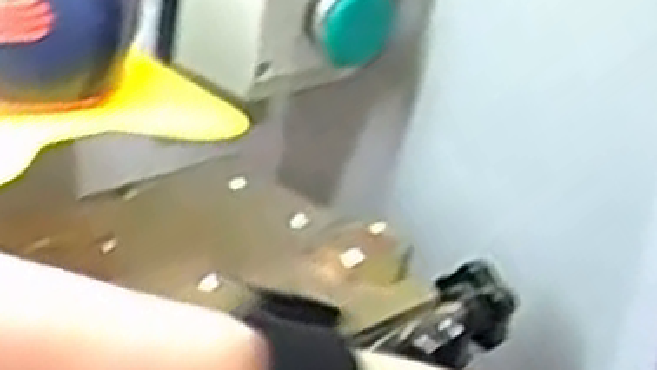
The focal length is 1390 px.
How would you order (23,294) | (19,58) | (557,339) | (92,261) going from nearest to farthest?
(23,294) → (19,58) → (92,261) → (557,339)

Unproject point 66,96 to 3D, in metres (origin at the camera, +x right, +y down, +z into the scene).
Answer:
(-0.094, -0.032, 0.495)

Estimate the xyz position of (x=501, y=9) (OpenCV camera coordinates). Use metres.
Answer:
(0.076, -0.078, 0.626)

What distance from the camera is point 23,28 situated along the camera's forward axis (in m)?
0.465

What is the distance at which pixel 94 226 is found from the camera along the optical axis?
1.870 feet

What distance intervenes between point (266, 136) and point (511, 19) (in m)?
0.175

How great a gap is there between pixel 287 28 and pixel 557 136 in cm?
12.5

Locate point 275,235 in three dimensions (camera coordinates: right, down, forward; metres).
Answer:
(-0.022, 0.021, 0.579)

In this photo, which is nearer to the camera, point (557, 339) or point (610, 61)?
point (610, 61)

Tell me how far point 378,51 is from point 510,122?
0.072 metres

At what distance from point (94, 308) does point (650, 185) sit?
363 millimetres

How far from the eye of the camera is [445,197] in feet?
2.218

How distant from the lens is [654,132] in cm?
56.2

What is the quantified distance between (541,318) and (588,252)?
2.00 inches

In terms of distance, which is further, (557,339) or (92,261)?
(557,339)

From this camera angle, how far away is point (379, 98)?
678 mm

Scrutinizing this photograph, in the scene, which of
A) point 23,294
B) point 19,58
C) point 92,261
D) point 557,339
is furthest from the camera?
point 557,339

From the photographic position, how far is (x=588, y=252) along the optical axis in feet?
1.985

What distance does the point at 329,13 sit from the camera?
61.6 centimetres

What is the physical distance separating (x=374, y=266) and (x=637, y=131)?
0.385 ft

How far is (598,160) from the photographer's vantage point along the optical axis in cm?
59.1

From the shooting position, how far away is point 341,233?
0.579 meters

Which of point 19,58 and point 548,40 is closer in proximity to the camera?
point 19,58
